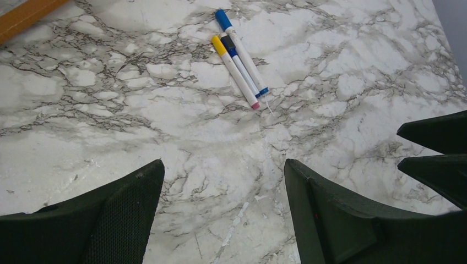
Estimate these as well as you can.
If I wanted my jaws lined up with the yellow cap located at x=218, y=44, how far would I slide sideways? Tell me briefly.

From here, 1.6 cm left.

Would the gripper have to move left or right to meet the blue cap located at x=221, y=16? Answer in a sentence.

That's left.

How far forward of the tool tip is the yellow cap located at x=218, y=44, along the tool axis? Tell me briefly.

Still 24.4 cm.

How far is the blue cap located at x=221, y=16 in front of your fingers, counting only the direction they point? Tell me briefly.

About 28.5 cm along the axis.

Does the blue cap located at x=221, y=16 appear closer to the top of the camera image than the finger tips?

Yes.

